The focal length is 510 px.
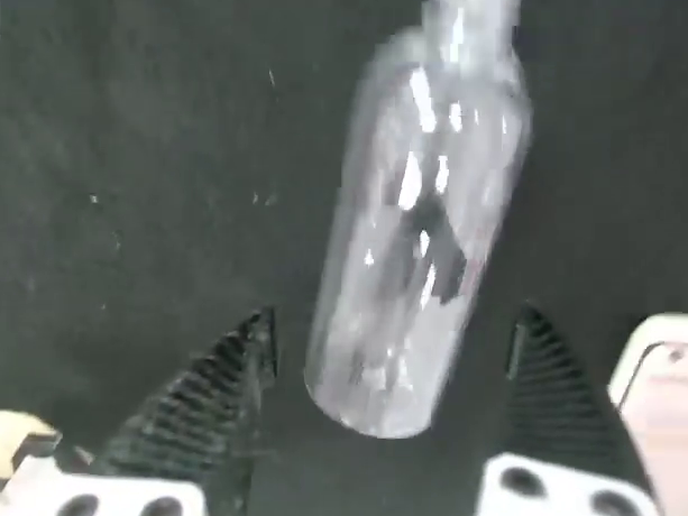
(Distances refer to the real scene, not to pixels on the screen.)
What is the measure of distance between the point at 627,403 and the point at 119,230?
0.18 metres

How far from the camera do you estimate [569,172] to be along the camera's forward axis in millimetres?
147

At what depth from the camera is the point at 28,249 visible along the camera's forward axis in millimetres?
153

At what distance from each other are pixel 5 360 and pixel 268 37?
137mm

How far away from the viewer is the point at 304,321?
0.17 meters

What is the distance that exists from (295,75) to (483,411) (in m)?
0.13

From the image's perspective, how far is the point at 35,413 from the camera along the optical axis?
0.18m

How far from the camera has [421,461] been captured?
19.7 centimetres

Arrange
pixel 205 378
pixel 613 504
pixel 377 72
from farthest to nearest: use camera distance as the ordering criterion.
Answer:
pixel 377 72
pixel 205 378
pixel 613 504

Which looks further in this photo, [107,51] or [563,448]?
[107,51]

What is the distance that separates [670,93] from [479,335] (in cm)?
8.9

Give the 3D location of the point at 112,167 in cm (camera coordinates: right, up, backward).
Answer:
(-6.5, 2.5, -14.2)

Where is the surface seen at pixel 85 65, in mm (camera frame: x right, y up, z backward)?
(-67, 50, -131)

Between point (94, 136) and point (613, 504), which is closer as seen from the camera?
point (613, 504)

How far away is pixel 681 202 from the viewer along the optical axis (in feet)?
0.50

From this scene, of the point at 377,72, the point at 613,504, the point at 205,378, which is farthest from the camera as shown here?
the point at 377,72

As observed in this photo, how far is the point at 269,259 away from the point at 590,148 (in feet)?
0.32

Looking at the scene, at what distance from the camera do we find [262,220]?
0.491 feet

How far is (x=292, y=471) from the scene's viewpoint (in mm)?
196

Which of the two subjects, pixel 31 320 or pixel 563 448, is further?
pixel 31 320

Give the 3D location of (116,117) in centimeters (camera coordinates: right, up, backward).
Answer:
(-6.1, 3.8, -13.7)

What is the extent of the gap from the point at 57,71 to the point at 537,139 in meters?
0.13

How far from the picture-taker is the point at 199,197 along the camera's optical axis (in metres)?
0.15
